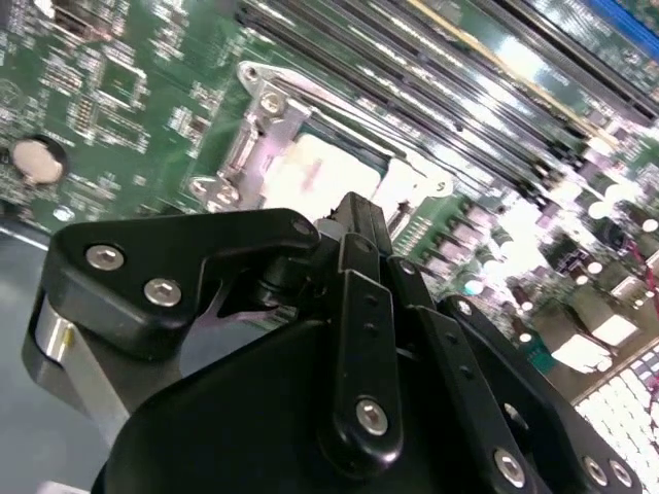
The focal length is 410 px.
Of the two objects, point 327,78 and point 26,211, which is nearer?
point 327,78

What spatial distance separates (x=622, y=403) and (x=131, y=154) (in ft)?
0.823

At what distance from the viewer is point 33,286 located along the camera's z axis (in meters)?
0.179

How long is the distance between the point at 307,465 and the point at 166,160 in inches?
6.17

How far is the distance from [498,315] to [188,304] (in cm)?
19.5

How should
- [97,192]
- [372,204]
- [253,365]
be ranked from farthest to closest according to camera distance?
1. [97,192]
2. [372,204]
3. [253,365]

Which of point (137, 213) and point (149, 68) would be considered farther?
point (137, 213)

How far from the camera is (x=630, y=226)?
191mm

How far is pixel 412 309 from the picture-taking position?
10.3cm

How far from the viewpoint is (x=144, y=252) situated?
0.078m

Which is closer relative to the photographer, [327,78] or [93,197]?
[327,78]

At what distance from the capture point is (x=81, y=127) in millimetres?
175

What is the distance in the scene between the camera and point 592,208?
18.2cm

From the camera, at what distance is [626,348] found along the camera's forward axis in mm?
194

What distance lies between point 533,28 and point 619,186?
80 millimetres

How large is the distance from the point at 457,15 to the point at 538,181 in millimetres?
76

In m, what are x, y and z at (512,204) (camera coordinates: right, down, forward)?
(0.086, -0.018, 0.189)

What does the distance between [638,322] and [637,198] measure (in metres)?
0.060

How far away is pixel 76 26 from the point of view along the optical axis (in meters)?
0.143

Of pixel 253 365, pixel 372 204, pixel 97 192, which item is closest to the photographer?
pixel 253 365

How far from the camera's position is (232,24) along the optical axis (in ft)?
0.503

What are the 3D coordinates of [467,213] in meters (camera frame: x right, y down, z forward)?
(0.064, -0.014, 0.187)

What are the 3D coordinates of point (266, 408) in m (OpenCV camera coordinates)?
(-0.010, 0.026, 0.065)
